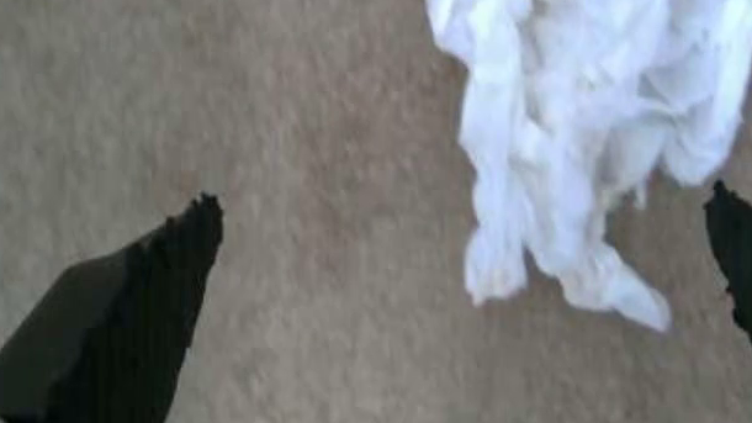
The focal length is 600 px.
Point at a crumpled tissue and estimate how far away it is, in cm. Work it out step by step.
Position in the image: (603, 83)
Edges: (428, 22), (740, 122)
Apparent span = √((740 - 428)² + (122 - 22)²) = 328 px
Actual span ≈ 8.2 cm
Depth = focal length × actual span / apparent span = 600 × 8.2 / 328 = 15.0 cm
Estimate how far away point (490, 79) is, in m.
0.156
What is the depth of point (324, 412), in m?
0.197
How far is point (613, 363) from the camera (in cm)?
17.1
